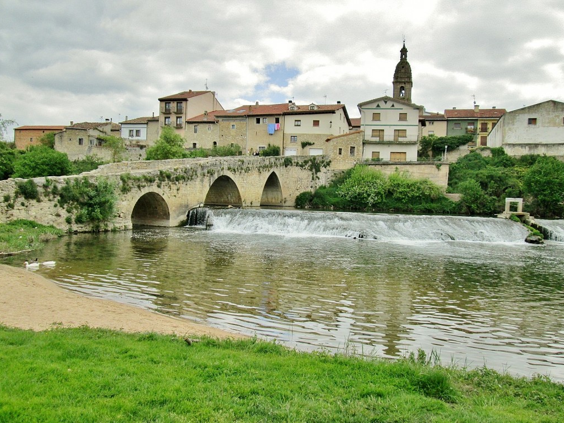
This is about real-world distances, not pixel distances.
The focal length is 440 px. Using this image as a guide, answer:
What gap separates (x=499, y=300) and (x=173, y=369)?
28.7 feet

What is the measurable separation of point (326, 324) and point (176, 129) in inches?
1977

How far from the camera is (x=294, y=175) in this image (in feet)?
136

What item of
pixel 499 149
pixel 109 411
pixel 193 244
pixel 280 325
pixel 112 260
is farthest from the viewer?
pixel 499 149

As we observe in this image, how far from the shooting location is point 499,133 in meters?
45.0

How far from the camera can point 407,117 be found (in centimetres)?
4532

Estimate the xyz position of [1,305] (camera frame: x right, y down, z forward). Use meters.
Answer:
(-5.27, 1.77, 8.21)

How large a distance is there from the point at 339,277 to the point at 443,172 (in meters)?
30.5

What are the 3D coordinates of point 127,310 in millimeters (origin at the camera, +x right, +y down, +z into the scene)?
(-3035, 1943, 8568)

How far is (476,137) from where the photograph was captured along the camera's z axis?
54.8 meters

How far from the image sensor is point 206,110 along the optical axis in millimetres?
58431

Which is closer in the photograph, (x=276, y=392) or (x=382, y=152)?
(x=276, y=392)

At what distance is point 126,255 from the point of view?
15.5 metres

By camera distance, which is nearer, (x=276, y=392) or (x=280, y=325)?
(x=276, y=392)

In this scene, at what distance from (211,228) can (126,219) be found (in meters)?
4.72

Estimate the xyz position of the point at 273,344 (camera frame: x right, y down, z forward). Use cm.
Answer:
(-12, 187, 611)

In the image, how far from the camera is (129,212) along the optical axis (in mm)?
23167

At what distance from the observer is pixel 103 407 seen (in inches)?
151

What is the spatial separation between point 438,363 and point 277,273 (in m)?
7.40

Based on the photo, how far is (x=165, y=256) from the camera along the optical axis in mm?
15638

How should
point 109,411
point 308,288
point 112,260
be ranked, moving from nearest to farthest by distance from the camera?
point 109,411
point 308,288
point 112,260

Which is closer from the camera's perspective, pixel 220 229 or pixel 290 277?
pixel 290 277

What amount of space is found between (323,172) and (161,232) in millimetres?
22830
